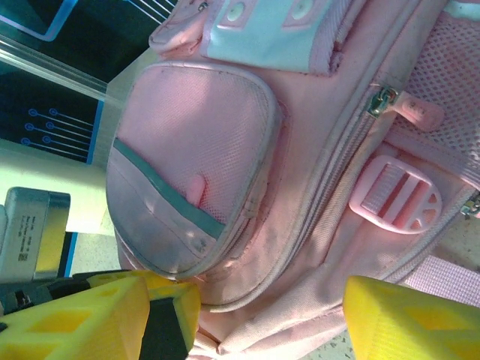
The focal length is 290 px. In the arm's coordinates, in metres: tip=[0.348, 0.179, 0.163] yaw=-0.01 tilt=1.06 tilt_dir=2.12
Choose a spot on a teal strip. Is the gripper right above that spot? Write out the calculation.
Teal strip: pixel (211, 226)
Going straight down, the gripper lands at: (323, 292)
Offset right in the image ≈ -0.066 m
Offset up in the image ≈ 0.038 m
Image right, in the arm's axes = (cos(yaw), sin(yaw)) = (cos(-0.01), sin(-0.01)) = (1.000, -0.010)
Image up, in the arm's axes = (-sin(yaw), cos(yaw)) = (0.010, 1.000)
Move = offset right * image right + offset up * image up = -0.066 * (1.000, -0.010) + 0.038 * (0.010, 1.000) = (-0.066, 0.039) m
New position = tip + move = (0.348, 0.179) + (-0.066, 0.039) = (0.282, 0.218) m
Distance to move = sqrt((-0.066)^2 + 0.039^2) = 0.077 m
Lined up (within 0.02 m)? 0.077 >= 0.02, so no
